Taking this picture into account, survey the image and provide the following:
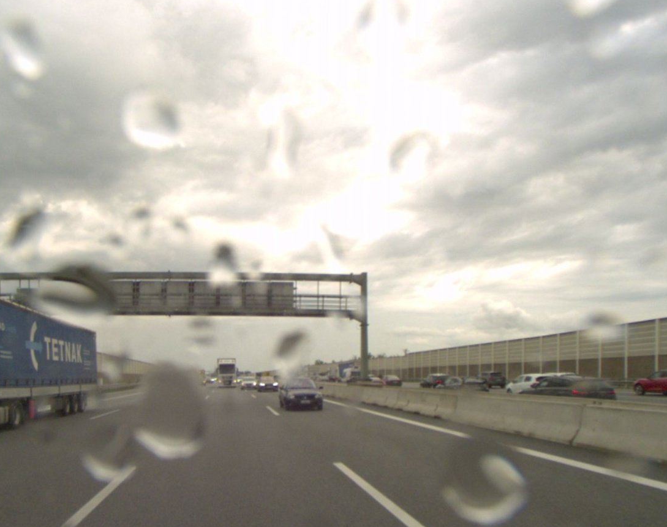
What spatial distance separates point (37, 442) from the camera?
12918 millimetres

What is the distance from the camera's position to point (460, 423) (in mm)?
16704

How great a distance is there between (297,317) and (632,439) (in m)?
28.8

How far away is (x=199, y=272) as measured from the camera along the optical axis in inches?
1471

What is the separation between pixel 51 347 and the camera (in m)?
19.5

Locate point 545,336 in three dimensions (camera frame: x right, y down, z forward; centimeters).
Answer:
(2415, 904, 7195)

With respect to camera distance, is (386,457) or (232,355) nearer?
(386,457)

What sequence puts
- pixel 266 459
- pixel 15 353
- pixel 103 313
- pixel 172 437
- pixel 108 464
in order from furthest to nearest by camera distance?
1. pixel 103 313
2. pixel 15 353
3. pixel 172 437
4. pixel 266 459
5. pixel 108 464

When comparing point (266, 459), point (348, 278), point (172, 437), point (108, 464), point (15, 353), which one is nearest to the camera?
point (108, 464)

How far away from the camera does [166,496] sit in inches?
274

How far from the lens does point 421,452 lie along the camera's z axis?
11584 millimetres

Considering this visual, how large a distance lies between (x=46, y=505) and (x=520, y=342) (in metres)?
76.5

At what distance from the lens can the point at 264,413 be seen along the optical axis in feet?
74.3

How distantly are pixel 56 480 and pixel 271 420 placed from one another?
1183cm

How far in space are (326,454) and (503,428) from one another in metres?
5.24

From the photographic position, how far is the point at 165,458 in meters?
10.4

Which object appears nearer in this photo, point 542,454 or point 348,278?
point 542,454

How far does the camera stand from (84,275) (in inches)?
1409

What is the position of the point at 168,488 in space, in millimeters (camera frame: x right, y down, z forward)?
(-2444, 3262, 7532)

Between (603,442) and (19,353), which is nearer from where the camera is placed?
(603,442)

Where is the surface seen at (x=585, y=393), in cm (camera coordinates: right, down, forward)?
(899, 491, 2217)

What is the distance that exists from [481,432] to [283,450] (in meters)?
6.07

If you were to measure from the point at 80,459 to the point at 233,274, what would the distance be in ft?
91.1
